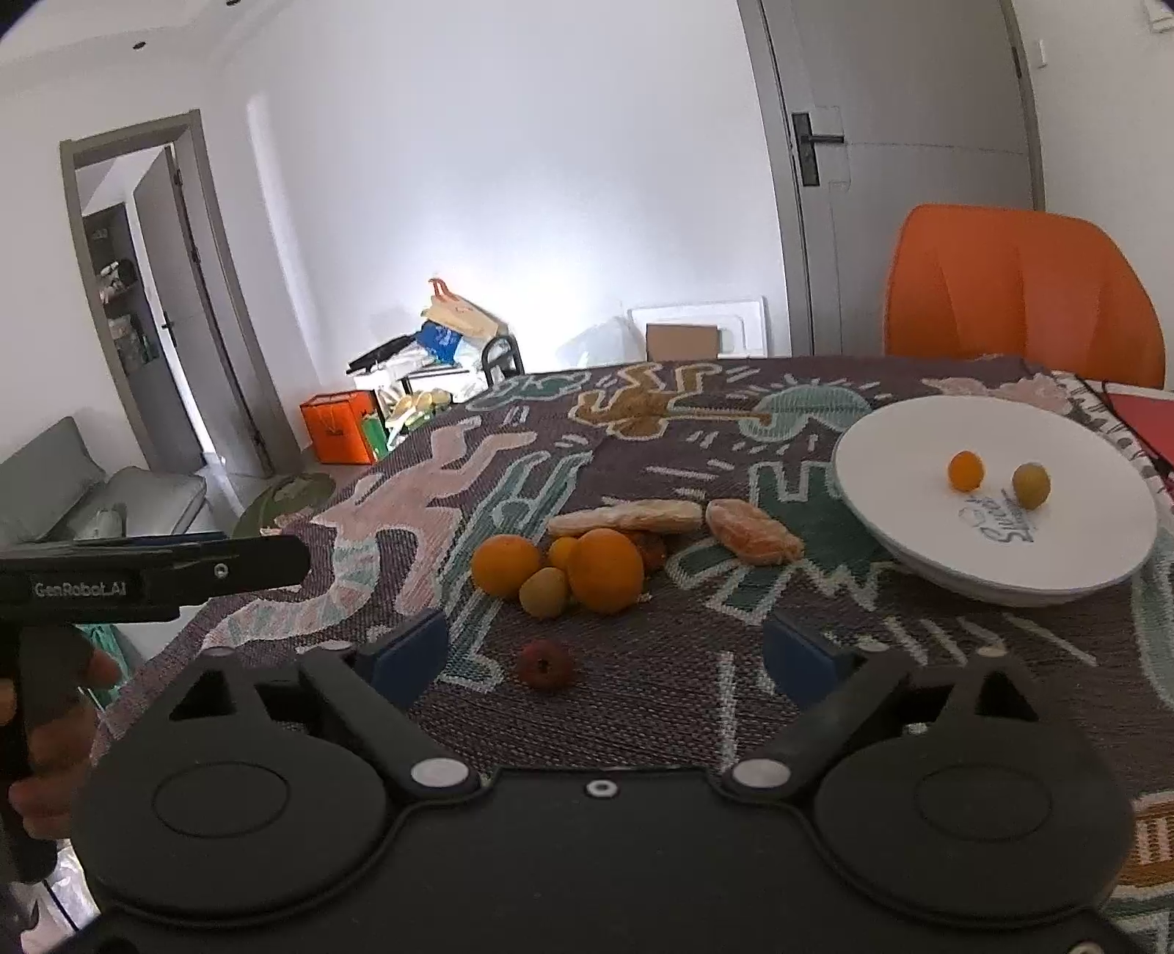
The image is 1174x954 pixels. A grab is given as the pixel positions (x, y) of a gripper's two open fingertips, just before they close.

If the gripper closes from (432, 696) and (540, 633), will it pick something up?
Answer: No

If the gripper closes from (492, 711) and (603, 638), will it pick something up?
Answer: Yes

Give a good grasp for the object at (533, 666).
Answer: [[500, 708], [592, 638]]

